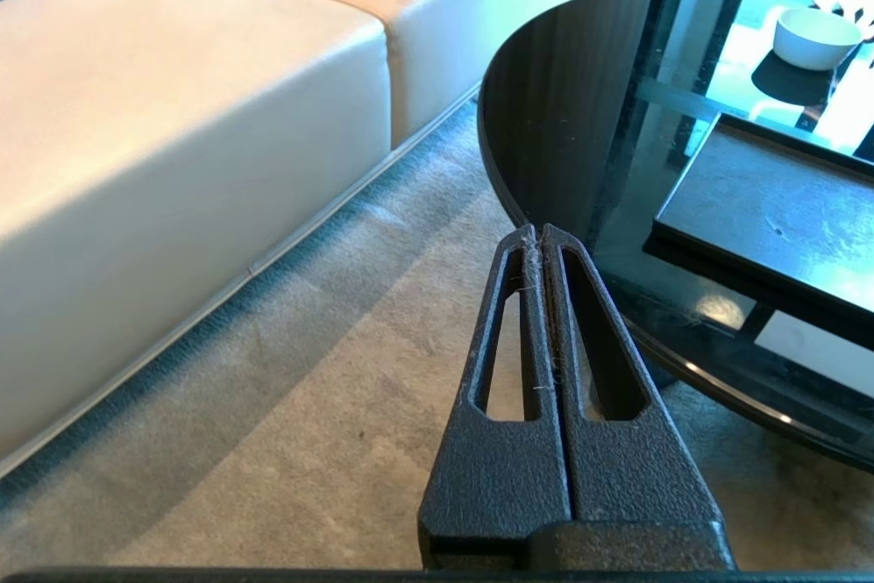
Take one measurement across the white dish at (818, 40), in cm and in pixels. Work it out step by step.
Actual size ≈ 10.3 cm
Edge pixels: (776, 29), (850, 50)
Size in the image = √((850 − 776)² + (50 − 29)²) = 77 px
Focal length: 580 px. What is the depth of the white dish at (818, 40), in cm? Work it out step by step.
Distance = focal length × actual size / size in the image = 580 × 10.3 / 77 = 77.6 cm
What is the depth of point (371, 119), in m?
1.019
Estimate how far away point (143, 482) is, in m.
0.810
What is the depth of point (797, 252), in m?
0.551
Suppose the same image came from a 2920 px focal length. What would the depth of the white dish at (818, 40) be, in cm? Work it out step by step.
Distance = focal length × actual size / size in the image = 2920 × 10.3 / 77 = 390.6 cm
